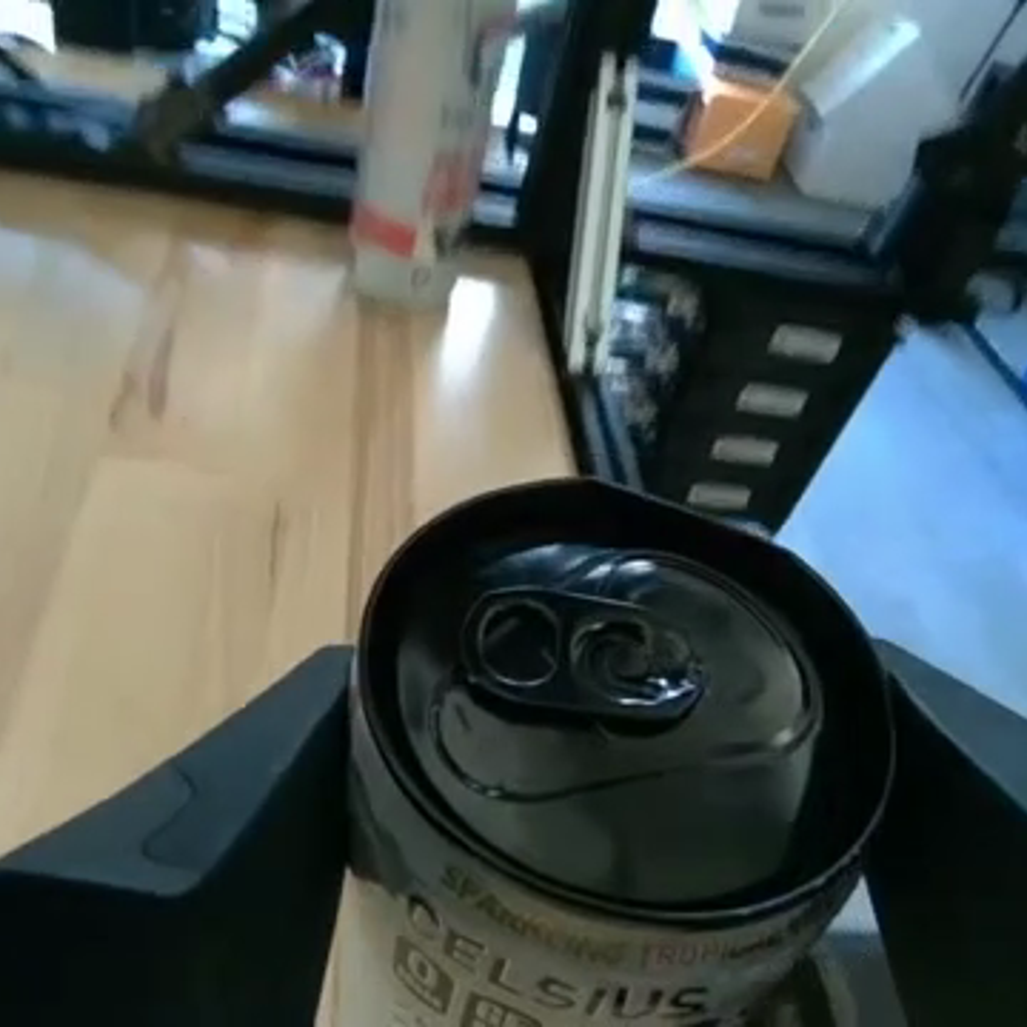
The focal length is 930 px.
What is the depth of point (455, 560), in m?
0.096
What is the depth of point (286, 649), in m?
0.299
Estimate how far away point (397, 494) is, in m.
0.362
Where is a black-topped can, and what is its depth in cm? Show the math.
Location: (623, 728)
Opposite edges: (355, 754), (891, 754)
Size in pixels = 891 - 355 = 536 px
True size ≈ 4.8 cm
Depth = focal length × true size / size in pixels = 930 × 4.8 / 536 = 8.3 cm
